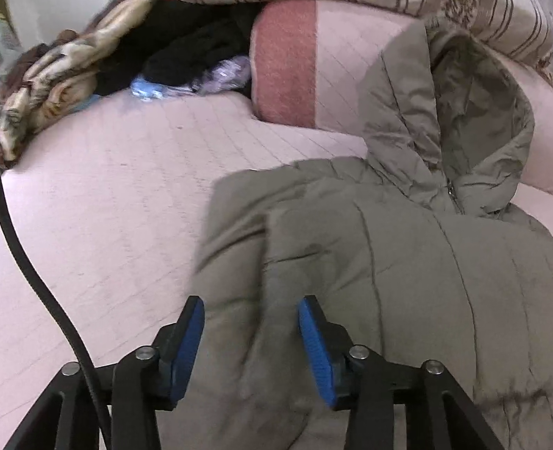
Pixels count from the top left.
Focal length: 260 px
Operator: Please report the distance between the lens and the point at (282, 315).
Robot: 13.1 cm
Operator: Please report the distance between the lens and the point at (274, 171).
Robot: 22.3 cm
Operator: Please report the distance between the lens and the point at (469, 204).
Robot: 25.1 cm
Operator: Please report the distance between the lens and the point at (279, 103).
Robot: 39.5 cm
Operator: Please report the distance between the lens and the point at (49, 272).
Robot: 21.2 cm
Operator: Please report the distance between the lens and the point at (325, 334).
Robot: 9.0 cm
